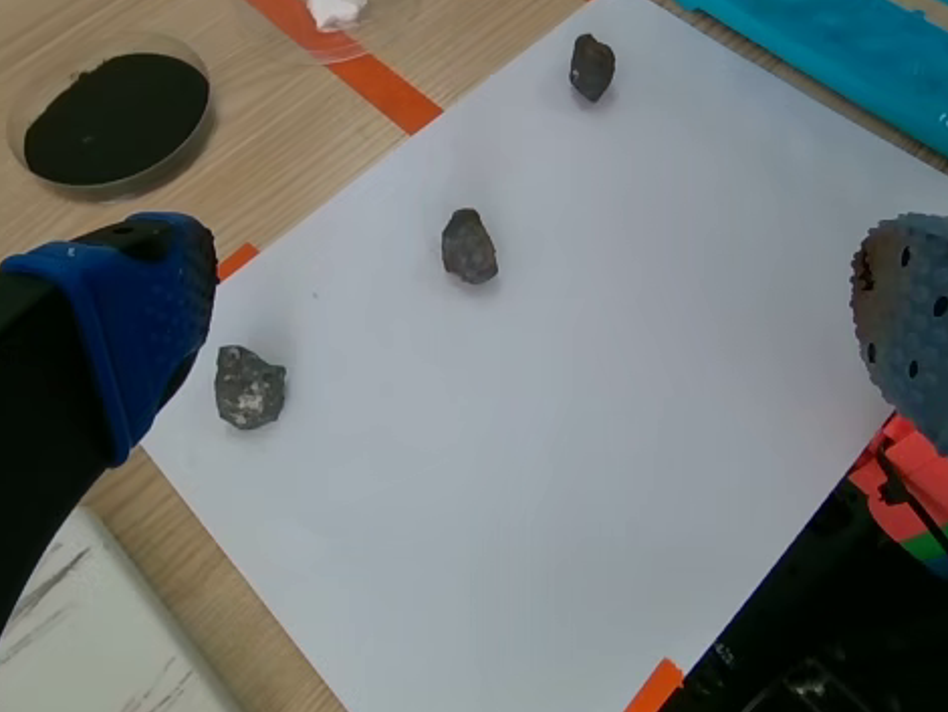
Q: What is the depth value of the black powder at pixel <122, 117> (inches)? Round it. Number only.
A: 14
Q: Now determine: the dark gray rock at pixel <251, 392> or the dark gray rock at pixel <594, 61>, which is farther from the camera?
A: dark gray rock at pixel <594, 61>
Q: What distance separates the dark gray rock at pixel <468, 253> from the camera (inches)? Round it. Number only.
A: 12
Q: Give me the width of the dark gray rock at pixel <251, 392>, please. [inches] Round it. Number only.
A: 1
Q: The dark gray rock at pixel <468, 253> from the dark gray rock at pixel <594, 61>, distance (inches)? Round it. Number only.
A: 4
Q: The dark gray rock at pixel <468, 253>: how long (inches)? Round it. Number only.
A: 1
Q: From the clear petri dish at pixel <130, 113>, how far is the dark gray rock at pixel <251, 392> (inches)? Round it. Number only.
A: 6
